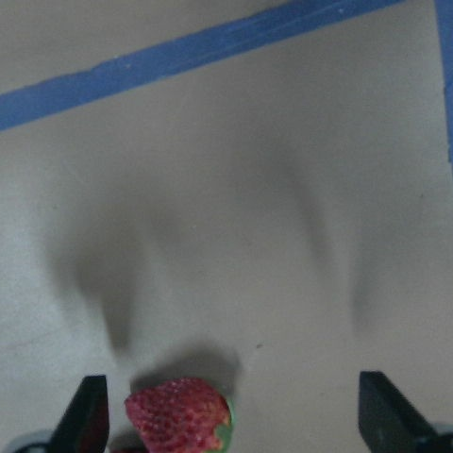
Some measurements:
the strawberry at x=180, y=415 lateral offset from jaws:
2 cm left
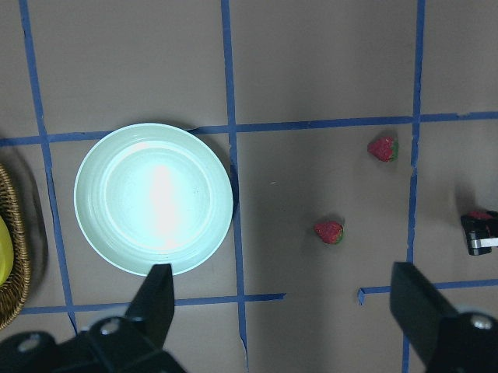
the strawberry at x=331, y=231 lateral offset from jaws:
8 cm right
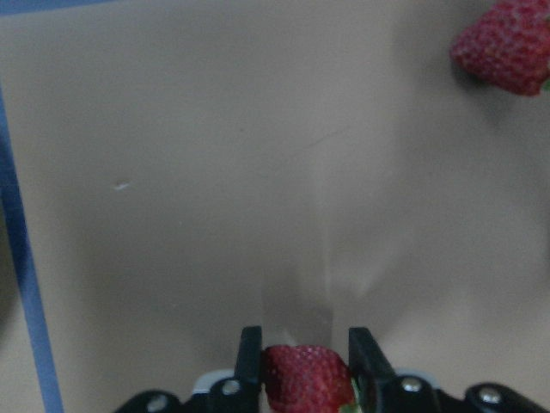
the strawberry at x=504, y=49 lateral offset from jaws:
5 cm right
